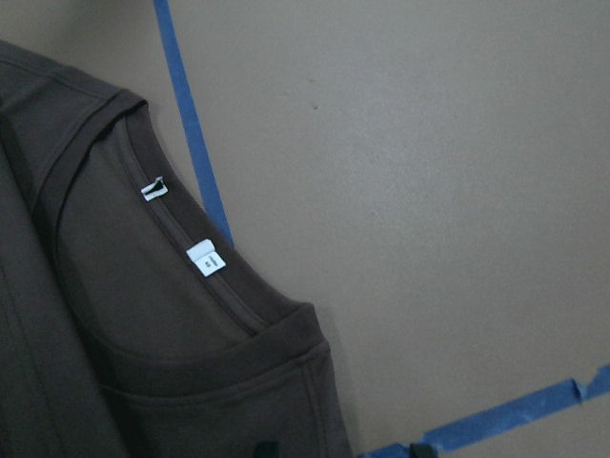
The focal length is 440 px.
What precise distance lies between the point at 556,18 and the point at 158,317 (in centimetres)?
29.5

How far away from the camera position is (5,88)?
302 mm

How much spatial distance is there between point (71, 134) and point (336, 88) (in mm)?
169

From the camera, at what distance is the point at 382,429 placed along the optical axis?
0.617 feet

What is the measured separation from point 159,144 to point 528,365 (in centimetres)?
22.9

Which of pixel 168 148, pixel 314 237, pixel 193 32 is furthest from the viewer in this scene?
pixel 193 32

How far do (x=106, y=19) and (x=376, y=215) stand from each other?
0.819ft

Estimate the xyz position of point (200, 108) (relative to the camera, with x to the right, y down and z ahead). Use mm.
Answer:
(-66, -75, 275)

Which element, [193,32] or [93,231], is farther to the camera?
[193,32]

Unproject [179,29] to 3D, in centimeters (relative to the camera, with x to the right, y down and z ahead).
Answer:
(-8.8, -13.9, 30.8)

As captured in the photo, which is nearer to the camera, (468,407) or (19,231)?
(468,407)

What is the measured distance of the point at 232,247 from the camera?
0.762ft

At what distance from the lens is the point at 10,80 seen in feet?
1.00

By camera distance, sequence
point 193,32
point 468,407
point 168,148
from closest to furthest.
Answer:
point 468,407 → point 168,148 → point 193,32

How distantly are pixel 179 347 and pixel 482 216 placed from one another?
16.4 cm

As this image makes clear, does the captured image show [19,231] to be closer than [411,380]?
No

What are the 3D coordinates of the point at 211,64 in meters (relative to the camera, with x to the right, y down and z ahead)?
(-0.063, -0.107, 0.290)

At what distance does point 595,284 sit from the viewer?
0.20m

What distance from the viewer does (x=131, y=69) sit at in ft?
0.97

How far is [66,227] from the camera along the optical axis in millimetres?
250

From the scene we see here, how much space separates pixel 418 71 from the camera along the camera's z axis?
269 mm

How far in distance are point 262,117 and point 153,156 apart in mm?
69

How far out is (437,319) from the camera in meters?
0.20
